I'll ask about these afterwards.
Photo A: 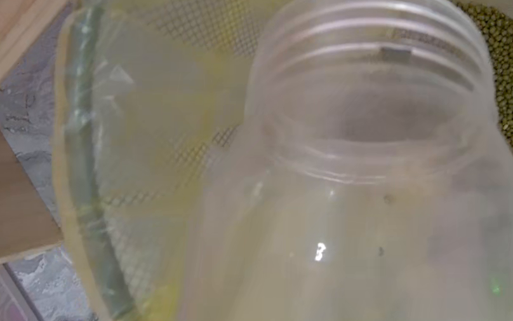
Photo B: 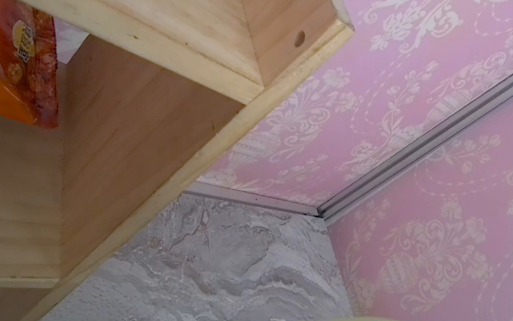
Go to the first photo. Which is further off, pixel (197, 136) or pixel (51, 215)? pixel (51, 215)
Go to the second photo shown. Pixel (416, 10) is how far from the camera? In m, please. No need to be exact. approx. 0.58 metres
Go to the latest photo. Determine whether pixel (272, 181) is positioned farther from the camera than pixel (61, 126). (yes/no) yes
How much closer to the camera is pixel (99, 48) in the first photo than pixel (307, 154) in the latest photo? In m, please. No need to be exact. 0.68 metres
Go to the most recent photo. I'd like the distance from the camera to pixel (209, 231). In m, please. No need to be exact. approx. 0.76 metres
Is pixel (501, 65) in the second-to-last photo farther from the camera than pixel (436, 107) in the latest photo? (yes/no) no
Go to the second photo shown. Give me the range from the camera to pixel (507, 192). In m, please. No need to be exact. approx. 0.74 metres
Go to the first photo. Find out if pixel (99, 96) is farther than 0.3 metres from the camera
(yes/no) no
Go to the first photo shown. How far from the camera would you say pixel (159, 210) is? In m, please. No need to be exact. approx. 0.17 metres
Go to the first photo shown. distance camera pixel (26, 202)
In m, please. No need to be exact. approx. 0.54 metres
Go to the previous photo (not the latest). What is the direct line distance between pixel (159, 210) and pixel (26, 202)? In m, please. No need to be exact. approx. 0.43 metres
